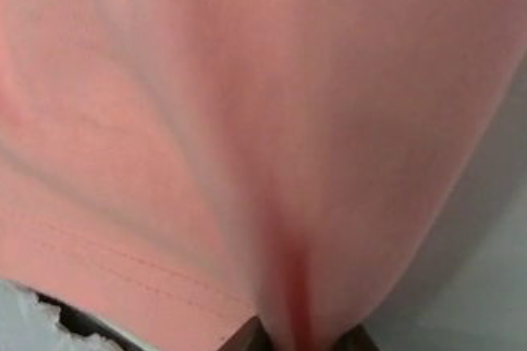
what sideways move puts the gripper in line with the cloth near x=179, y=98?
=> Just about 0.8 in to the left.
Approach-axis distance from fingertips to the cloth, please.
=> 0.5 in along the approach axis.
